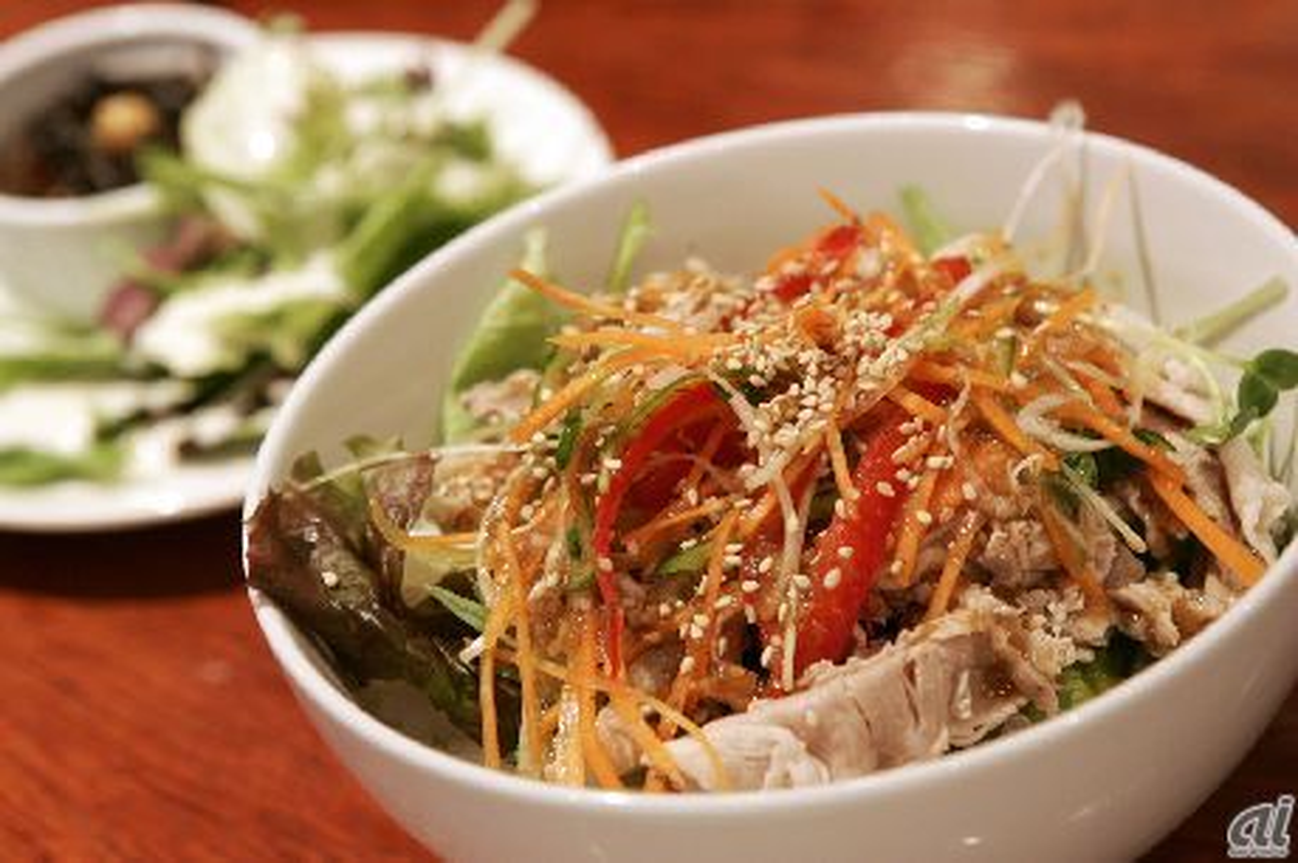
Prompt: Quick one: the green lettuce leaf at <503, 339> or the shredded carrot at <523, 655>, which is farther out from the camera?
Response: green lettuce leaf

Prompt: I'd like the distance from the camera to the red bell pepper strip at <619, 494>. (in cm)
Response: 34.9

Prompt: Report the point-to-point distance between the red bell pepper strip at <619, 494> and the shredded carrot at <523, 655>. (in cm)
Response: 2.8

Prompt: Which is further off, the surface at <1155, 60> or the surface at <935, 520>?
Response: surface at <1155, 60>

Prompt: Quick one: depth of the surface at <689, 525>? (in cm)
Response: 35.1

Prompt: Quick one: depth of the surface at <839, 525>? (in cm)
Response: 34.0

Prompt: How far are the green lettuce leaf at <503, 339> and the surface at <935, 520> from each other? (in cm)
Response: 9.6

